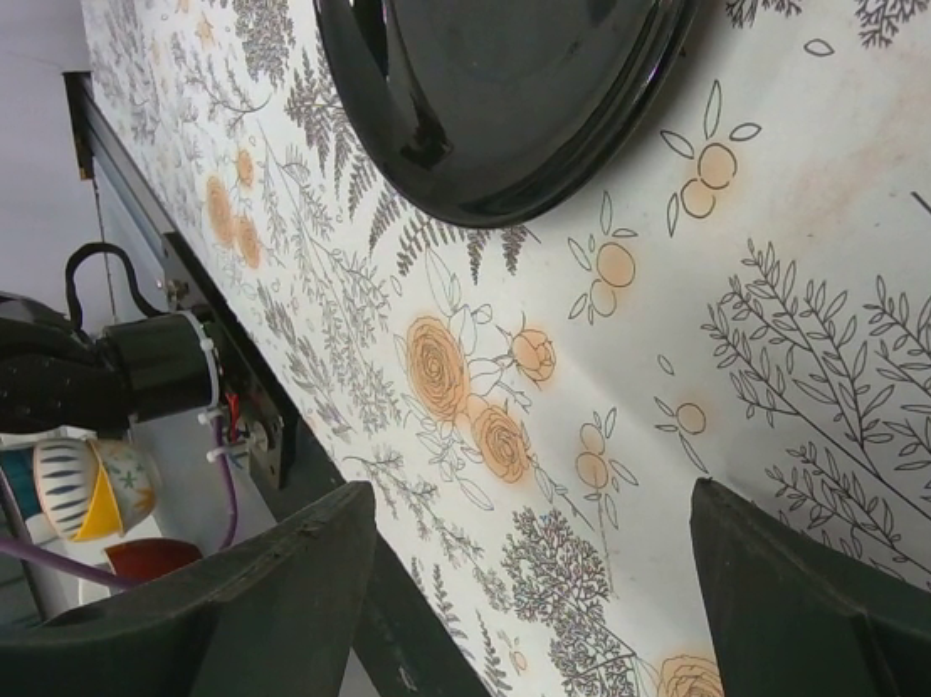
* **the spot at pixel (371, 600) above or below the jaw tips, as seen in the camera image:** below
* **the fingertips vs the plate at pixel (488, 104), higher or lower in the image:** lower
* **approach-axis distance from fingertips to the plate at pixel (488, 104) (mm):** 90
